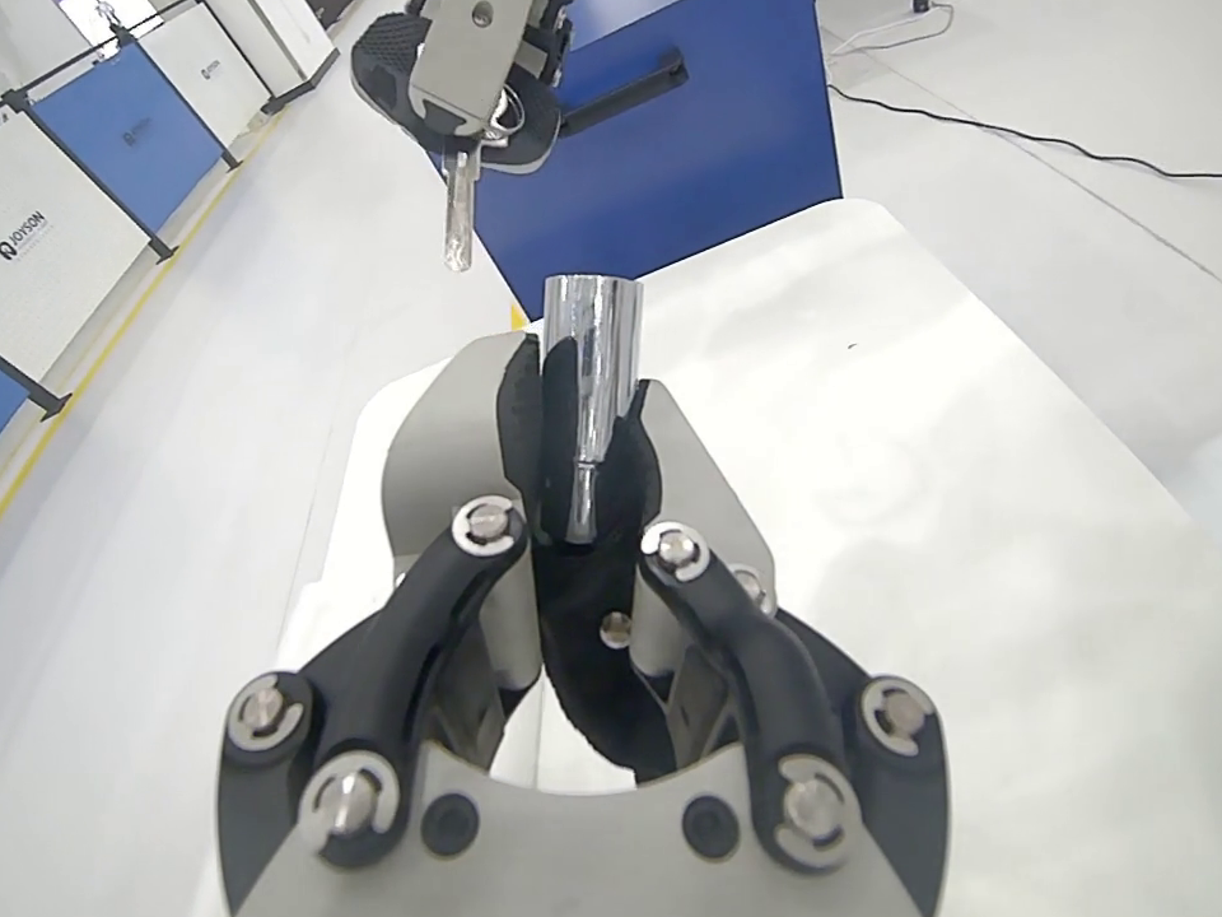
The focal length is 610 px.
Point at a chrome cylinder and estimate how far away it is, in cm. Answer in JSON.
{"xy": [592, 313], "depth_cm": 12.4}
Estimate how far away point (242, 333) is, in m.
2.58
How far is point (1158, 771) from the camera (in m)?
0.25
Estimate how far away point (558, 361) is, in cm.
12.3
